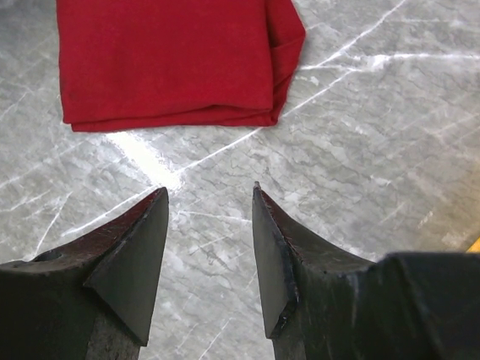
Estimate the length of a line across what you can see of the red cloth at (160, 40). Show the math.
Physical size ≈ 22.3 cm
Opposite edges: (60, 44), (304, 35)
Apparent size = √((304 - 60)² + (44 - 35)²) = 244 px
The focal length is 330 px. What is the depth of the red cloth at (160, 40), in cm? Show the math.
Depth = focal length × physical size / apparent size = 330 × 22.3 / 244 = 30.2 cm
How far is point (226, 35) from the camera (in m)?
0.284
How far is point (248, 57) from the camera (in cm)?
28.0
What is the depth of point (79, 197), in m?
0.346
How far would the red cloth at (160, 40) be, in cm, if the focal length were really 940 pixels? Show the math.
Depth = focal length × physical size / apparent size = 940 × 22.3 / 244 = 85.9 cm
